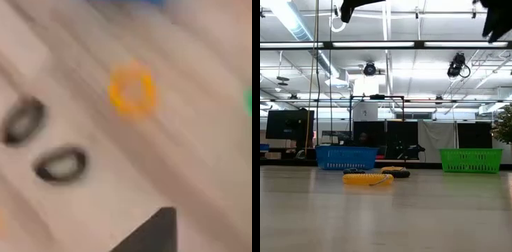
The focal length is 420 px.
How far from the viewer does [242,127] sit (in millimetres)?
414

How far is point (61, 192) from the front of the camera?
1.494 ft

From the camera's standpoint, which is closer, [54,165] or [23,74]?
[54,165]

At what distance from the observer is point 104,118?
1.525ft

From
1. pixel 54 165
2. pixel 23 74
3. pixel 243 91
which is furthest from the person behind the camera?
pixel 23 74

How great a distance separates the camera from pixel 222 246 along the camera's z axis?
0.388 m

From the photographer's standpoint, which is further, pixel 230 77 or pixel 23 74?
pixel 23 74

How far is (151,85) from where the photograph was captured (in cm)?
45.9

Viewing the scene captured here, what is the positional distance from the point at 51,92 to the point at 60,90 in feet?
0.036

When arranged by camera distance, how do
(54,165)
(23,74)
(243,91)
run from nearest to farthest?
1. (243,91)
2. (54,165)
3. (23,74)

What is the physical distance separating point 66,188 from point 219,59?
21.5cm

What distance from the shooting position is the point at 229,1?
459 millimetres

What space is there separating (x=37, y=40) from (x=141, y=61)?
13.4 centimetres

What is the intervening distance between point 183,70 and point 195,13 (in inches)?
2.75

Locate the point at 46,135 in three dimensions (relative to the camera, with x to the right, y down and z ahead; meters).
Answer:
(-0.086, 0.011, 0.481)

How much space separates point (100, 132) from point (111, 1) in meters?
0.159

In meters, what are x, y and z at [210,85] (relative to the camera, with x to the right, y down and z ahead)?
(0.091, -0.044, 0.438)

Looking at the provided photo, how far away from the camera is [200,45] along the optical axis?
45.5cm

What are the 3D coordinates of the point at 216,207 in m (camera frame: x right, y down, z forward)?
(0.090, 0.081, 0.400)

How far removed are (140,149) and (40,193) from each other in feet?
0.392

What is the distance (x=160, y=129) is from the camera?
441 millimetres

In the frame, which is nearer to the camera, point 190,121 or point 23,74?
point 190,121

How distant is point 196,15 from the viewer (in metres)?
0.467
